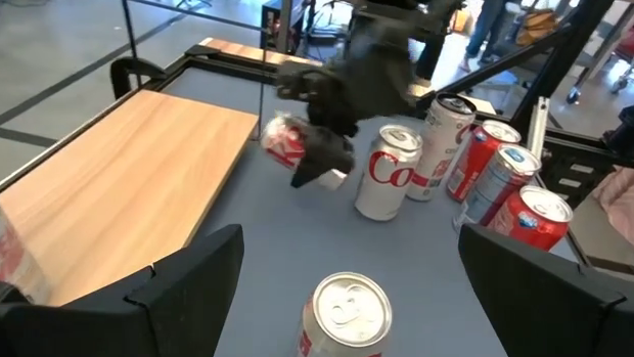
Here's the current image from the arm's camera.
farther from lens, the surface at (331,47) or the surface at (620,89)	The surface at (620,89).
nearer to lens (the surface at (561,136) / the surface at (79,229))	The surface at (79,229).
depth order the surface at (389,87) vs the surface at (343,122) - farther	The surface at (343,122).
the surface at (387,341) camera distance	8.6 inches.
